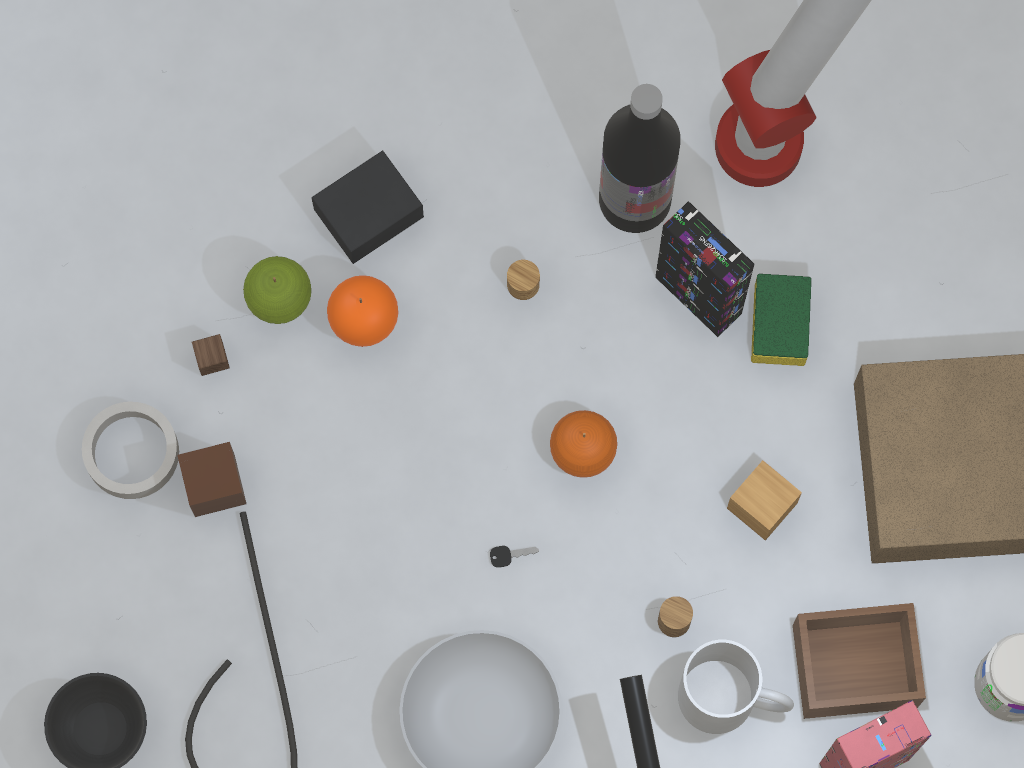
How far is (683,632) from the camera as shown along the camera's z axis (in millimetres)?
3049

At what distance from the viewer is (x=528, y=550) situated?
10.115 ft

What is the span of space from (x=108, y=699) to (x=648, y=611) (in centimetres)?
54.7

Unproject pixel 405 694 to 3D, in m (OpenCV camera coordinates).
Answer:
(-0.105, 0.306, 3.010)

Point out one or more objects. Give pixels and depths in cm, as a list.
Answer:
- bin (858,660): 305.4 cm
- cube (211,479): 305.0 cm

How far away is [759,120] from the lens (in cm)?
302.3

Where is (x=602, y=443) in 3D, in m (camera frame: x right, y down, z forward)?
(0.091, 0.060, 3.054)

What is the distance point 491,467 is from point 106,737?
0.47 m

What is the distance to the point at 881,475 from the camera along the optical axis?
3.03 metres

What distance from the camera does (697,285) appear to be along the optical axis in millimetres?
3054

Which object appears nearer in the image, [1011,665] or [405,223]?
[1011,665]

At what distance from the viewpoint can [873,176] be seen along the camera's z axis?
3187mm

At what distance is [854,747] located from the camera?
112.45 inches

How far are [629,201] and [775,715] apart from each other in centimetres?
53.5

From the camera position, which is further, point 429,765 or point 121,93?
point 121,93

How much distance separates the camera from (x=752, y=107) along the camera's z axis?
302.7cm

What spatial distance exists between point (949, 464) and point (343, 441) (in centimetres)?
61.3
